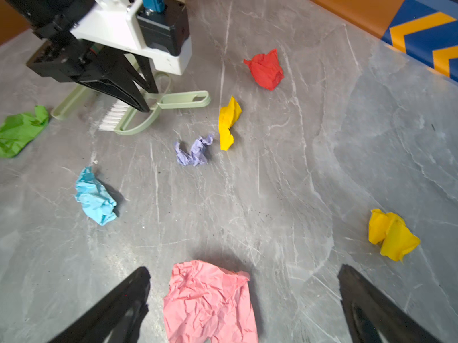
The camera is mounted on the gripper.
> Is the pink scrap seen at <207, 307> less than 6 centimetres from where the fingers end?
Nope
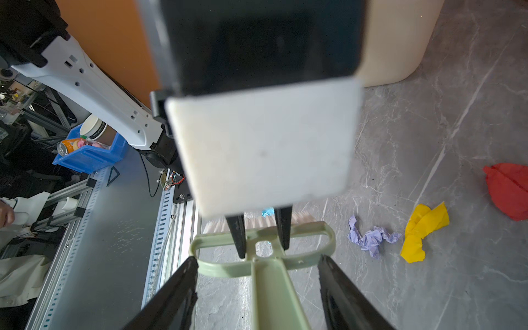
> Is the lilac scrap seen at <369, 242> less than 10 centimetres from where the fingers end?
Nope
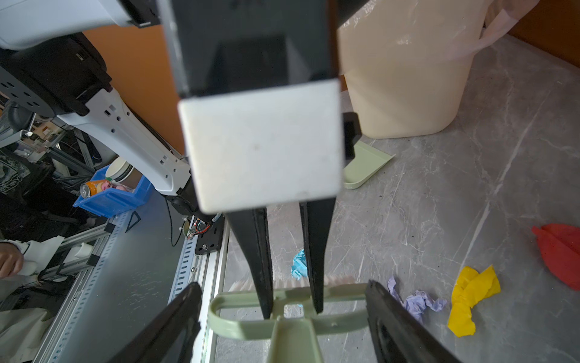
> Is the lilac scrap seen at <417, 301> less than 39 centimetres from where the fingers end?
Yep
